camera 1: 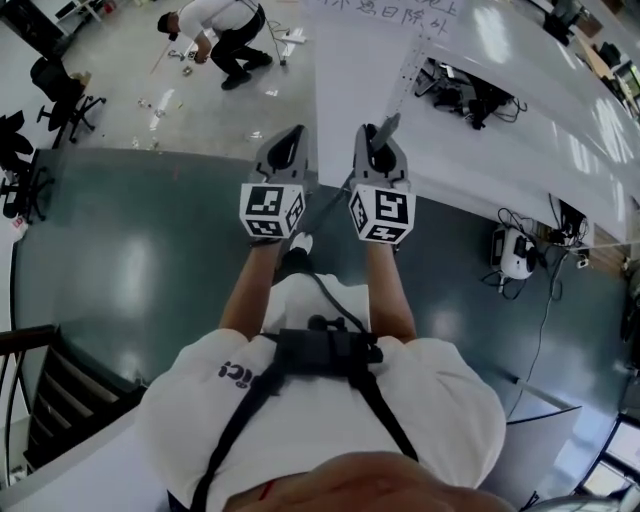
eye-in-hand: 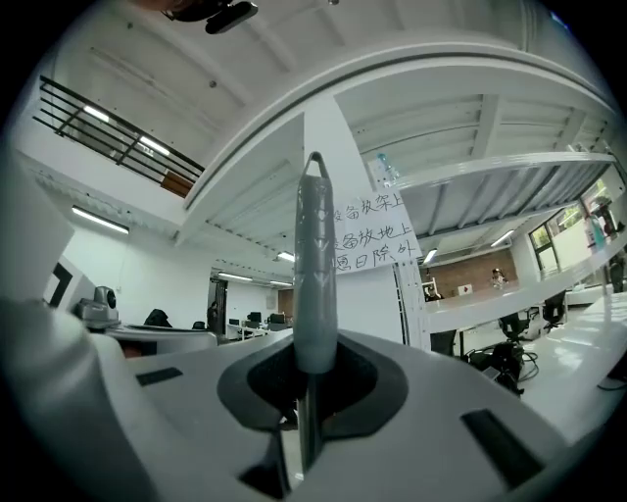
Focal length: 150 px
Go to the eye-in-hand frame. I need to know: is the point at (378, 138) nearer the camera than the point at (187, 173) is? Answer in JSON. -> {"result": true}
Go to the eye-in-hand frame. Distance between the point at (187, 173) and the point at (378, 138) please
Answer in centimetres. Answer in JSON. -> {"result_cm": 325.4}
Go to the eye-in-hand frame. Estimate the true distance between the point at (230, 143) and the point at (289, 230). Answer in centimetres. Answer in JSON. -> {"result_cm": 180.5}
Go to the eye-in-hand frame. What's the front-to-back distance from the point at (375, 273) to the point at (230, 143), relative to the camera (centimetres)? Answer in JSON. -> {"result_cm": 78.9}
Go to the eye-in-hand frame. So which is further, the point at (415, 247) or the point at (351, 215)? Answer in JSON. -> {"result": "point at (351, 215)"}
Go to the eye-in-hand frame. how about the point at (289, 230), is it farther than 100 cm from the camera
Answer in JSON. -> {"result": true}
